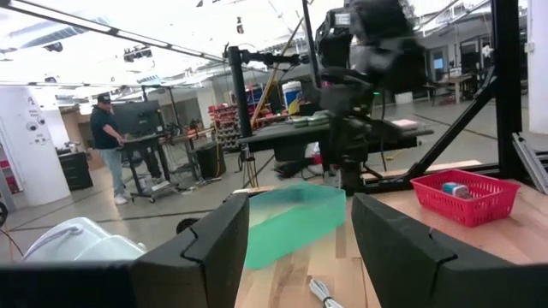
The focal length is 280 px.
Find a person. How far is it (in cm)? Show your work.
Position in the image: (109, 146)
Endpoints: (96, 103), (124, 188)
Apparent size = √((124 - 96)² + (188 - 103)²) = 89 px
Physical size ≈ 114.4 cm
Depth = focal length × physical size / apparent size = 280 × 114.4 / 89 = 359.9 cm
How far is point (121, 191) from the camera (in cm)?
371.2
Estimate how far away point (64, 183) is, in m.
4.369
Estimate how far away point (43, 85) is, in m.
4.373
